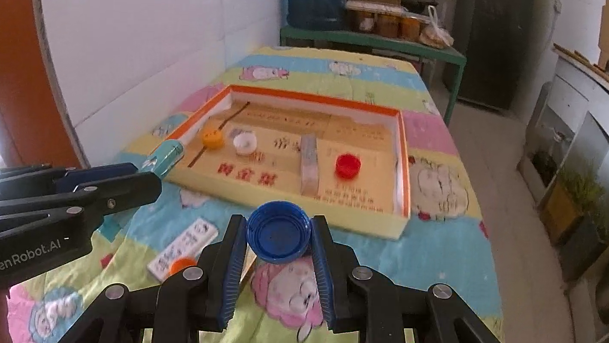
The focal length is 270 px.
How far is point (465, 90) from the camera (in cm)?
168.5
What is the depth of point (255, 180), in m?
0.310
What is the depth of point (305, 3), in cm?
99.6
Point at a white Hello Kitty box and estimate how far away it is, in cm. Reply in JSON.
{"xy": [184, 244], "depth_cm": 22.8}
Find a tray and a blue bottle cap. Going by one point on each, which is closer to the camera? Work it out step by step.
Tray: at (403, 178), depth ≈ 28.0 cm
Blue bottle cap: at (279, 231), depth ≈ 12.2 cm
Depths: 12.2 < 28.0
Answer: blue bottle cap
